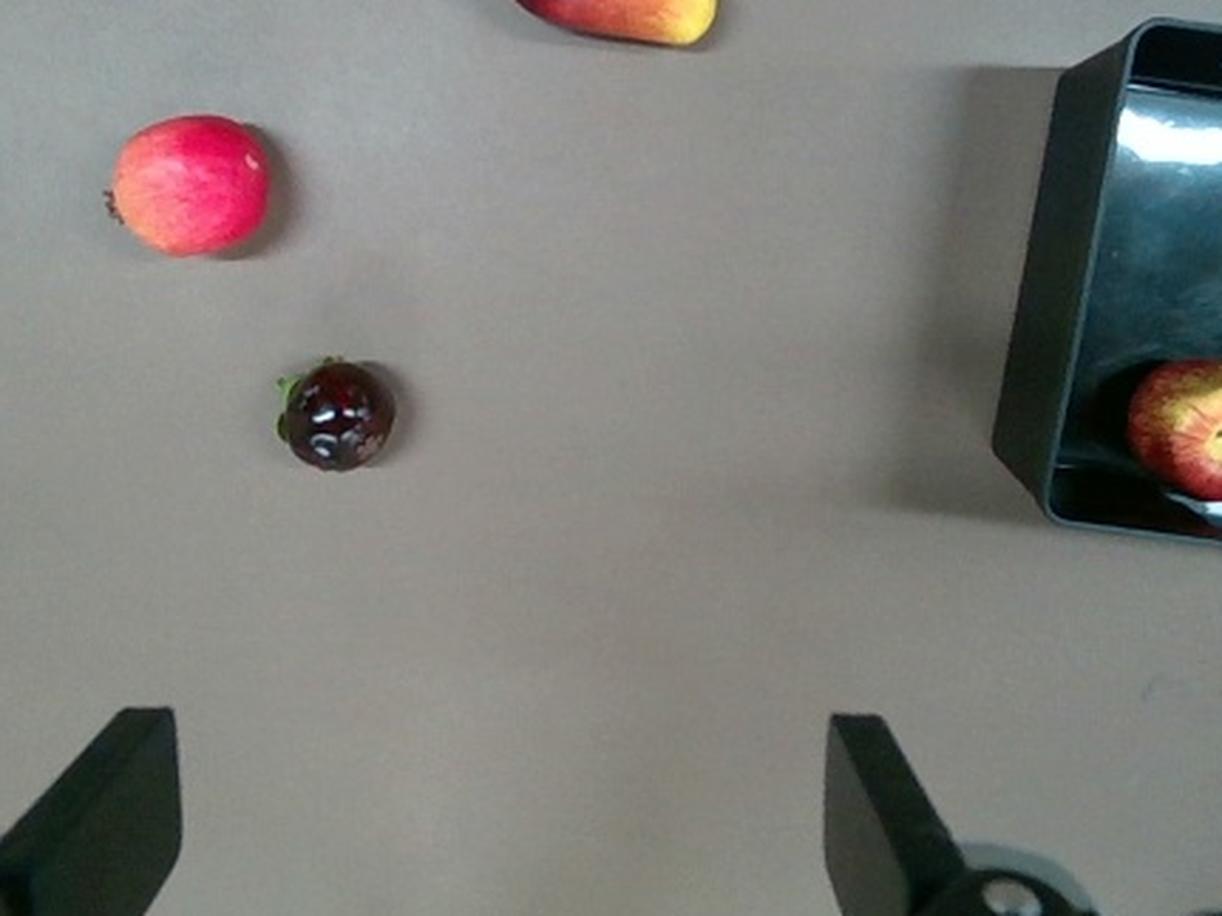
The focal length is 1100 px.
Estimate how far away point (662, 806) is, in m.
0.671
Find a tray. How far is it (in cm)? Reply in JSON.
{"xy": [1075, 287], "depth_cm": 52.5}
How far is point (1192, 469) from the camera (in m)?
0.561
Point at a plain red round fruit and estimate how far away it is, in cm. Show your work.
Location: (194, 185)
Opposite edges: (111, 187), (270, 187)
Size in the image = 270 − 111 = 159 px
Real size ≈ 8.0 cm
Depth = focal length × real size / size in the image = 1100 × 8.0 / 159 = 55.3 cm
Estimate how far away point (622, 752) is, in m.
0.667
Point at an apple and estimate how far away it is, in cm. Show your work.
Location: (1212, 429)
Opposite edges: (1209, 361), (1209, 500)
Size in the image = 500 − 361 = 139 px
Real size ≈ 7.2 cm
Depth = focal length × real size / size in the image = 1100 × 7.2 / 139 = 57.0 cm
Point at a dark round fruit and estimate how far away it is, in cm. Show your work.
Location: (335, 418)
Opposite edges: (320, 469), (355, 364)
Size in the image = √((355 − 320)² + (469 − 364)²) = 111 px
Real size ≈ 6.0 cm
Depth = focal length × real size / size in the image = 1100 × 6.0 / 111 = 59.5 cm
